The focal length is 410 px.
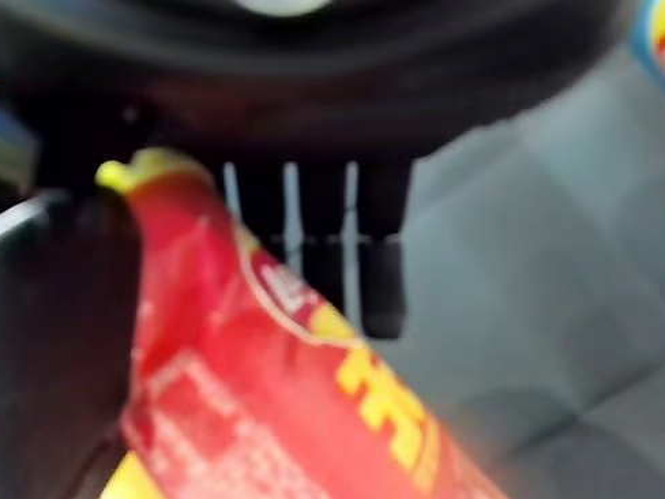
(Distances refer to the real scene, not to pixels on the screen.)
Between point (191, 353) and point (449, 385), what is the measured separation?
0.231 meters

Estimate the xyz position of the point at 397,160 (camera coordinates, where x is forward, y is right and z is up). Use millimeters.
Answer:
(92, 14, 20)

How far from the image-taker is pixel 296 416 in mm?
73

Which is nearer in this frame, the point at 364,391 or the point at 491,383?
the point at 364,391

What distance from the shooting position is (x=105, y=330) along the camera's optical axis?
2.37 inches

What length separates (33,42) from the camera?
0.046 meters

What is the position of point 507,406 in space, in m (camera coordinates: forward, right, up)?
(0.262, 0.108, -0.098)

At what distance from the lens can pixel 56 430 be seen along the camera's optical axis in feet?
0.191

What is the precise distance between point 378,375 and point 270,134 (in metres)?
0.052

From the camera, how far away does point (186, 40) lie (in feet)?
0.155

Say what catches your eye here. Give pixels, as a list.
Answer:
- red canister [285,431]

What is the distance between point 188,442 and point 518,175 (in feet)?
0.842

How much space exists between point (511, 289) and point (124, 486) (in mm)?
241

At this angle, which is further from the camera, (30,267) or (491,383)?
(491,383)

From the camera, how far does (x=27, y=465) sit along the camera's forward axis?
2.19 inches

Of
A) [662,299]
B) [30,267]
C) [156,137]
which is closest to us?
[30,267]

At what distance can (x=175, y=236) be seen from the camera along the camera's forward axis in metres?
0.073

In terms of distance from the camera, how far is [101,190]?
55 mm
